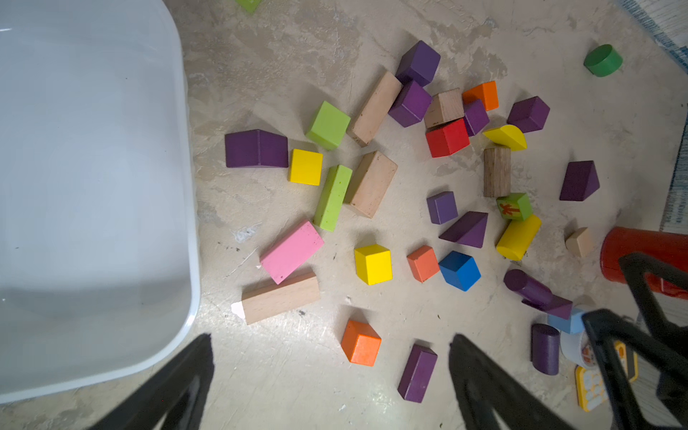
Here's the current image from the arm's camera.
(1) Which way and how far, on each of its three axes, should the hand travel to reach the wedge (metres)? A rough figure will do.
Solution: left 0.07 m, then up 0.04 m, then forward 0.14 m
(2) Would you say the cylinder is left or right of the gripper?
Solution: right
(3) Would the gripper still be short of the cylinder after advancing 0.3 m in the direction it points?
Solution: no
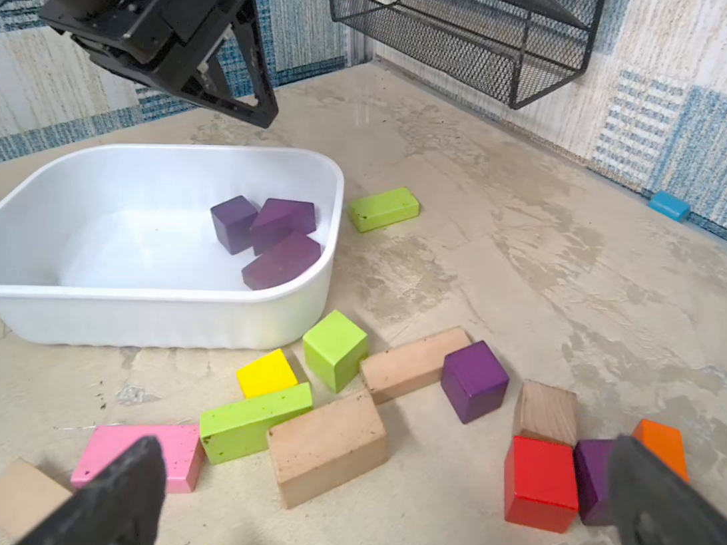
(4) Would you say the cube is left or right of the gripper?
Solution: right
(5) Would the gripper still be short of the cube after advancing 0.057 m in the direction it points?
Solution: yes
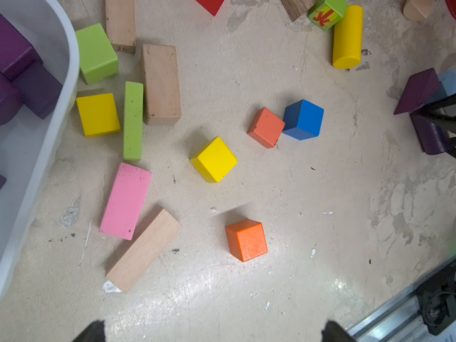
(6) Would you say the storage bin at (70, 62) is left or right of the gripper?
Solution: left
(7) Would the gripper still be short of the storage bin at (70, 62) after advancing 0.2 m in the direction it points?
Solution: no
